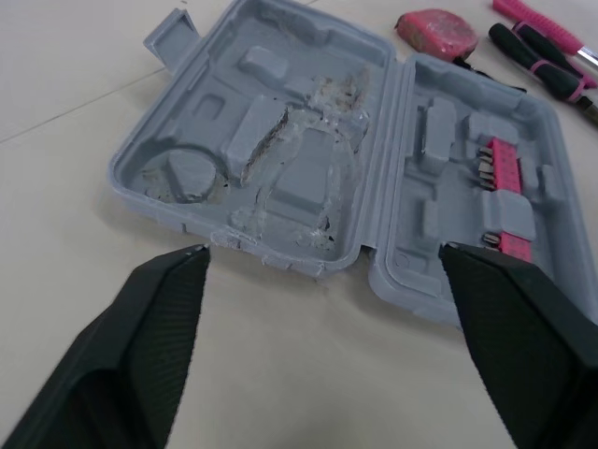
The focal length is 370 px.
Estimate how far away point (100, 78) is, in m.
0.22
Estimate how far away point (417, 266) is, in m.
0.19
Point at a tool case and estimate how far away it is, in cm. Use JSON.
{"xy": [295, 147], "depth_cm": 22.0}
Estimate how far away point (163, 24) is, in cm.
22.6
